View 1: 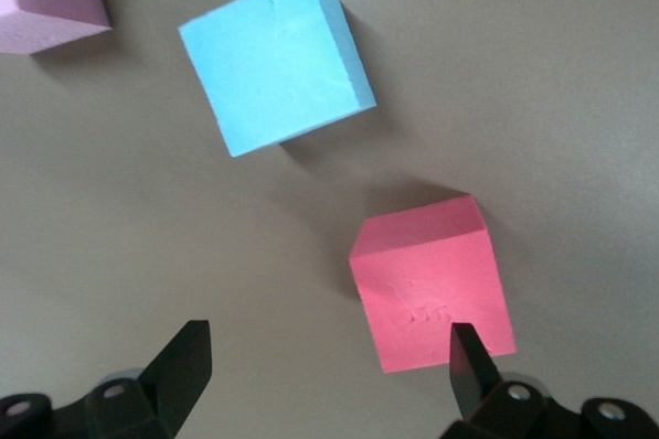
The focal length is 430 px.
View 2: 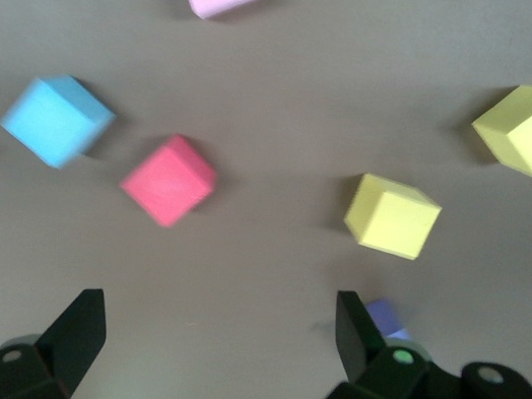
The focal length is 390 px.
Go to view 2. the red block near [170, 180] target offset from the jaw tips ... left by 0.06 m, then up by 0.03 m, then forward by 0.22 m
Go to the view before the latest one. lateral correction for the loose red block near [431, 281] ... right by 0.04 m
